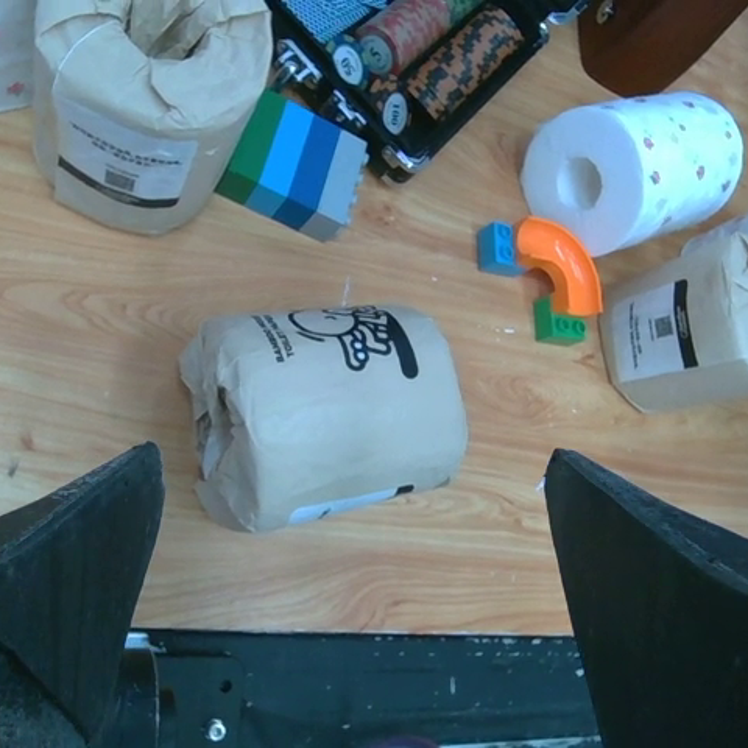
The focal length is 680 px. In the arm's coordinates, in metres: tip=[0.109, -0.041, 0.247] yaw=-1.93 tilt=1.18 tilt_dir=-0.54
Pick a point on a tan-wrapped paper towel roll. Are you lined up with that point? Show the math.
Tan-wrapped paper towel roll: at (147, 89)
Spot straight below the gripper: (166, 513)
Gap right in the picture ≈ -0.042 m
Gap up in the picture ≈ 0.169 m
Picture right, in the arm's axes = (cos(yaw), sin(yaw)) = (cos(-1.93), sin(-1.93)) = (-0.352, -0.936)
Picture up, in the arm's axes = (-sin(yaw), cos(yaw)) = (0.936, -0.352)
Move = gap right × picture right + gap up × picture up = -0.042 × (-0.352, -0.936) + 0.169 × (0.936, -0.352) = (0.173, -0.020) m
Target = tip + move = (0.109, -0.041) + (0.173, -0.020) = (0.282, -0.061) m
Length of the move = √(0.173² + (-0.020)²) = 0.174 m
Lined up (within 0.02 m)? 0.174 ≥ 0.02, so no
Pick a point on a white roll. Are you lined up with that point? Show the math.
White roll: at (635, 159)
Spot straight below the gripper: (166, 513)
Gap right in the picture ≈ 0.264 m
Gap up in the picture ≈ 0.233 m
Picture right, in the arm's axes = (cos(yaw), sin(yaw)) = (cos(-1.93), sin(-1.93)) = (-0.352, -0.936)
Picture up, in the arm's axes = (-sin(yaw), cos(yaw)) = (0.936, -0.352)
Move = gap right × picture right + gap up × picture up = 0.264 × (-0.352, -0.936) + 0.233 × (0.936, -0.352) = (0.125, -0.329) m
Target = tip + move = (0.109, -0.041) + (0.125, -0.329) = (0.234, -0.370) m
Length of the move = √(0.125² + (-0.329)²) = 0.352 m
Lined up (within 0.02 m)? 0.352 ≥ 0.02, so no
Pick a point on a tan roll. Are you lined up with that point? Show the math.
Tan roll: at (708, 323)
Spot straight below the gripper: (166, 513)
Gap right in the picture ≈ 0.325 m
Gap up in the picture ≈ 0.132 m
Picture right, in the arm's axes = (cos(yaw), sin(yaw)) = (cos(-1.93), sin(-1.93)) = (-0.352, -0.936)
Picture up, in the arm's axes = (-sin(yaw), cos(yaw)) = (0.936, -0.352)
Move = gap right × picture right + gap up × picture up = 0.325 × (-0.352, -0.936) + 0.132 × (0.936, -0.352) = (0.009, -0.351) m
Target = tip + move = (0.109, -0.041) + (0.009, -0.351) = (0.118, -0.392) m
Length of the move = √(0.009² + (-0.351)²) = 0.351 m
Lined up (within 0.02 m)? 0.351 ≥ 0.02, so no
